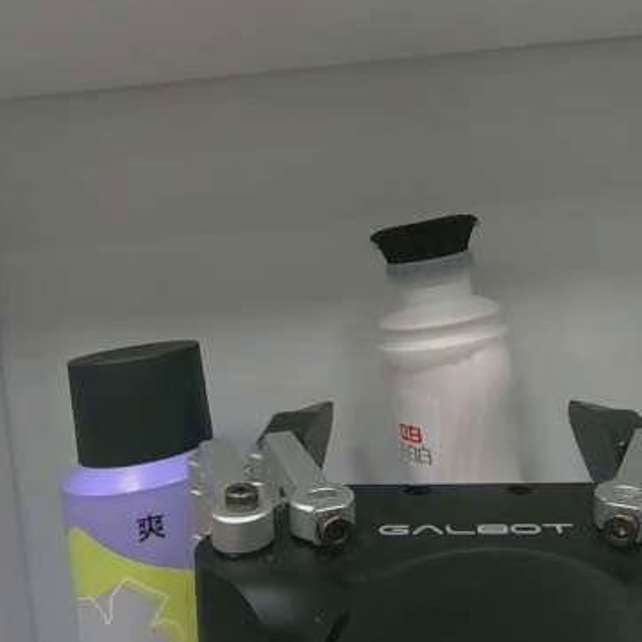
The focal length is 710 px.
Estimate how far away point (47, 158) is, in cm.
24.5
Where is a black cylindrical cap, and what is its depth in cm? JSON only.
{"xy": [140, 408], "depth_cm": 17.7}
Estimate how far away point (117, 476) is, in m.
0.174
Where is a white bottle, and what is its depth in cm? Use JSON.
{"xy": [446, 337], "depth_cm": 19.8}
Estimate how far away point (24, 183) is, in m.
0.246
